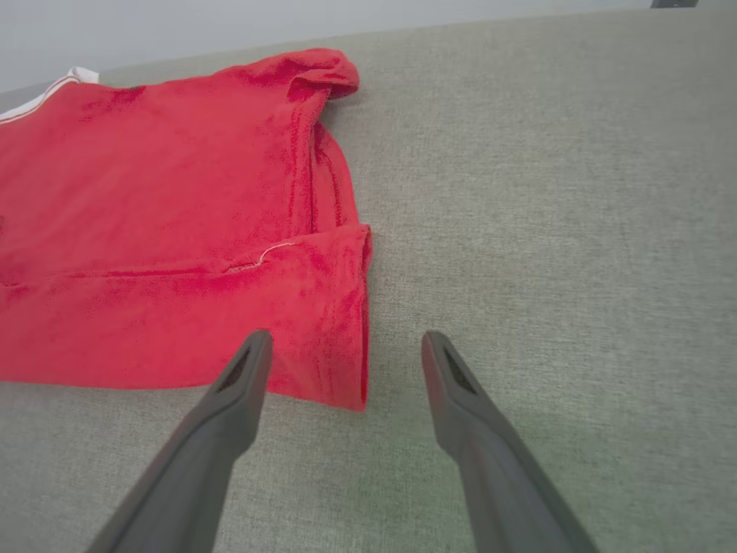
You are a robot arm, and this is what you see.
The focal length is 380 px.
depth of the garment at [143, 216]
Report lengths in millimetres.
About 237 millimetres
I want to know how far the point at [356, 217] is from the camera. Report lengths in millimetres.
About 212 millimetres
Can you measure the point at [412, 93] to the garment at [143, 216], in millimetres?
About 195 millimetres
